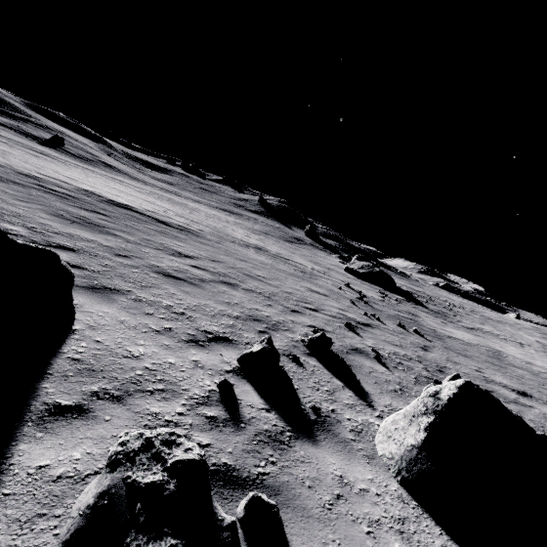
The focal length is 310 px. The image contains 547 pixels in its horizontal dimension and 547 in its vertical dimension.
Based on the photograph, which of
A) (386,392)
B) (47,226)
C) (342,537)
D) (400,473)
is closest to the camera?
(342,537)

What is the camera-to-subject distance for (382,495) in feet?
10.0

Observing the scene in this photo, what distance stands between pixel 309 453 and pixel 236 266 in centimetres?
954

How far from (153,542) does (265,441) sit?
1671 mm

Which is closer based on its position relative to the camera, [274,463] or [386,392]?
[274,463]

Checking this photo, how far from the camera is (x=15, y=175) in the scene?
12.7m

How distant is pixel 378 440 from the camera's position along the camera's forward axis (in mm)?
3937

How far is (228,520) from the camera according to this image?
203 cm

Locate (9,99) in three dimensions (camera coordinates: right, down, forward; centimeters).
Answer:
(-5003, -3286, 6200)

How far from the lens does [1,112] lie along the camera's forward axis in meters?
45.9

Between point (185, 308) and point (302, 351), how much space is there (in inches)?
97.1

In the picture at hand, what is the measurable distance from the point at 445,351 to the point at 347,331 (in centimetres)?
555

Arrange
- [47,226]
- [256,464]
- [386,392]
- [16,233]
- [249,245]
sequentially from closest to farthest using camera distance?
[256,464], [386,392], [16,233], [47,226], [249,245]

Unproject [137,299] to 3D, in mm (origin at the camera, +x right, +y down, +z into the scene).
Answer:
(-2402, 467, 5550)

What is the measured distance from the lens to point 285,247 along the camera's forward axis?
3453cm

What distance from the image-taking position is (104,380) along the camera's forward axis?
3.16 metres

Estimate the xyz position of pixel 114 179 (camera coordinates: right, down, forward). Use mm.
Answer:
(-14836, -8745, 30027)

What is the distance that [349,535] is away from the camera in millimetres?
2446

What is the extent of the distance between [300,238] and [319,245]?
4.48 meters

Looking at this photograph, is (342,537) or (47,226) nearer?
(342,537)

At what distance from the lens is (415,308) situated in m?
26.8

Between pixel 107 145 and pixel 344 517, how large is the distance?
94879mm

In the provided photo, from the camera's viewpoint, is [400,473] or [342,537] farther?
[400,473]
